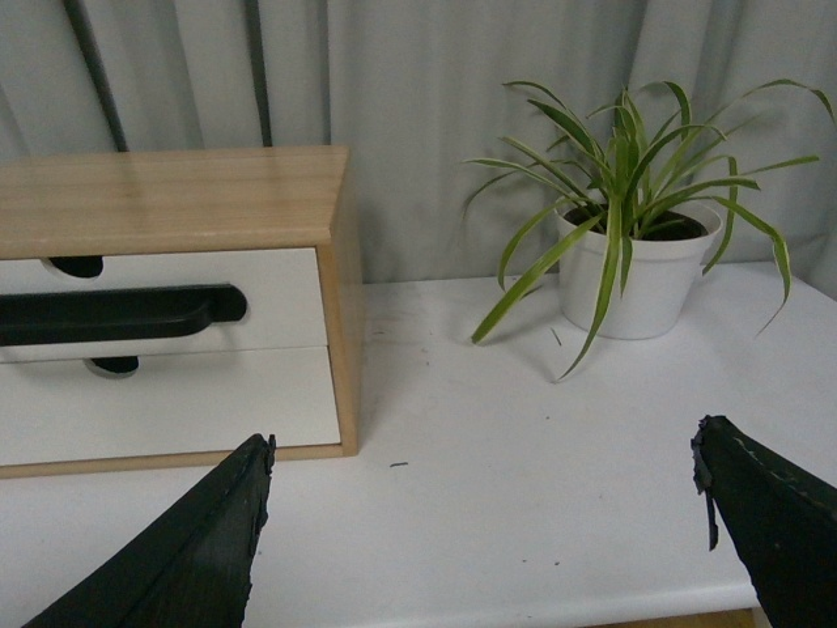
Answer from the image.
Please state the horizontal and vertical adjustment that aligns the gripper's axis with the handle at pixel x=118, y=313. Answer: 8.3 in to the left, 3.9 in down
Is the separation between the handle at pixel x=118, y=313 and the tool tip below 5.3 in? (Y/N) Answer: N
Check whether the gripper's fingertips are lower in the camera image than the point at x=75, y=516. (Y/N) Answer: N
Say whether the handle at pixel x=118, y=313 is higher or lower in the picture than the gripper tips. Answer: higher
